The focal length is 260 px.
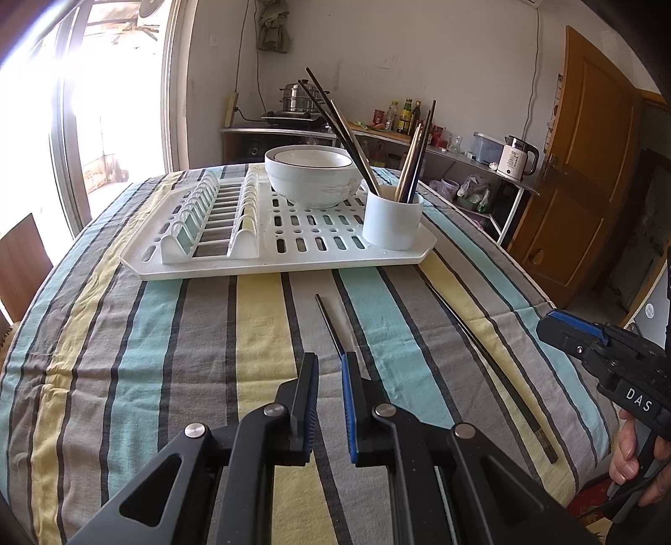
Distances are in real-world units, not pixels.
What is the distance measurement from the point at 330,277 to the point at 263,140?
4.908 feet

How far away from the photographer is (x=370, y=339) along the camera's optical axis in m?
0.209

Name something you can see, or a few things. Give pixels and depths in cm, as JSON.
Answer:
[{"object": "white cup", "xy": [392, 218], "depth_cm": 27.0}, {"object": "white bowl", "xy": [313, 174], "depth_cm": 29.8}, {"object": "white drying rack", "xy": [273, 247], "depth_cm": 27.6}]

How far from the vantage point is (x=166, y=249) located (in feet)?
0.728

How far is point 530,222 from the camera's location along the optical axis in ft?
3.847

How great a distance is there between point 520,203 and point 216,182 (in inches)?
60.22

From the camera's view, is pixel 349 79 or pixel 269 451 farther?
pixel 349 79

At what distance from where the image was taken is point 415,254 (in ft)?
0.940

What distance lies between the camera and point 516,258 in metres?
1.349

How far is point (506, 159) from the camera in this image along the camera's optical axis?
0.976 metres

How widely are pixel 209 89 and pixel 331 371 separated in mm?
1535

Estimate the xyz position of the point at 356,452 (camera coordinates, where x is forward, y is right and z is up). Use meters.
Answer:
(0.065, 0.007, -0.046)

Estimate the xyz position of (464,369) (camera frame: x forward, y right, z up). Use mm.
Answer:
(194, 113, -66)

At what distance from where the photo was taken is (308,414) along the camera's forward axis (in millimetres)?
82

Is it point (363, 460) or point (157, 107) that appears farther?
point (157, 107)

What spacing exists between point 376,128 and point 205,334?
51.59 inches

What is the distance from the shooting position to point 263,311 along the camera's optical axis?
0.712ft

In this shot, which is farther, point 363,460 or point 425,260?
point 425,260
